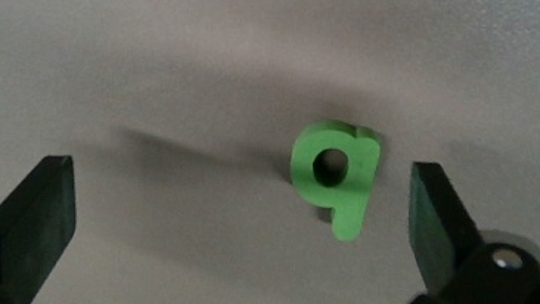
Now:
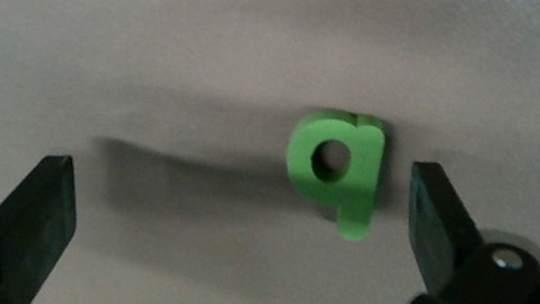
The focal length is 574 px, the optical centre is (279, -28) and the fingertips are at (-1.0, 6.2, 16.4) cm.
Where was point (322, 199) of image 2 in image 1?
[320, 201]
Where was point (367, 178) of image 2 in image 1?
[363, 182]
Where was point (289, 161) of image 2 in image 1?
[293, 167]
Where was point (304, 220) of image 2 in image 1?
[301, 220]
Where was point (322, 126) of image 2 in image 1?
[323, 136]
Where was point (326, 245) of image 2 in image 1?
[321, 243]
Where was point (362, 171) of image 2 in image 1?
[358, 177]
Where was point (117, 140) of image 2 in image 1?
[131, 135]
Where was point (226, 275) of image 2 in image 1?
[225, 266]
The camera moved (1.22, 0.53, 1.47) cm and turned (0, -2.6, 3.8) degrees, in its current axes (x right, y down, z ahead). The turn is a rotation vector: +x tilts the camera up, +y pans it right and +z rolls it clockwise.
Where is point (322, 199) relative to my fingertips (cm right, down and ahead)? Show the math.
In image 1: (320, 201)
Lens distortion: small
With the camera's turn undone = (320, 201) rotated by (0, 2.6, -3.8) degrees = (361, 198)
Shift in x = 361 - 322 = 39 px
Pixels from centre = 361 - 279 = 82 px
Depth = (focal length * move right - pixels from centre * move ahead) / shift = (574 * 1.22 - 82 * 1.47) / 39 = (700.28 - 120.54) / 39 = 579.74 / 39 = 14.9 cm
Right of the camera = (x - centre x) * depth / focal length = (322 - 279) * 14.9 / 574 = 1.1 cm
Down from the camera = (y - centre y) * depth / focal length = (199 - (-28)) * 14.9 / 574 = 5.9 cm
Offset = (right, down, depth) - fingertips = (1.1, 5.9, 14.9) - (-1.0, 6.2, 16.4) = (2.1, -0.3, -1.5) cm
Between the fingers? maybe
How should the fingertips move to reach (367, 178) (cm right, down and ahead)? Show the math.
In image 1: (363, 182)
Lens distortion: small
With the camera's turn undone = (363, 182) rotated by (0, 2.6, -3.8) degrees = (404, 177)
Shift in x = 404 - 367 = 37 px
Pixels from centre = 404 - 279 = 125 px
Depth = (focal length * move right - pixels from centre * move ahead) / shift = (574 * 1.22 - 125 * 1.47) / 37 = (700.28 - 183.75) / 37 = 516.53 / 37 = 14.0 cm
Right of the camera = (x - centre x) * depth / focal length = (367 - 279) * 14.0 / 574 = 2.1 cm
Down from the camera = (y - centre y) * depth / focal length = (178 - (-28)) * 14.0 / 574 = 5.0 cm
Offset = (right, down, depth) - fingertips = (2.1, 5.0, 14.0) - (-1.0, 6.2, 16.4) = (3.1, -1.2, -2.4) cm
Between the fingers? maybe
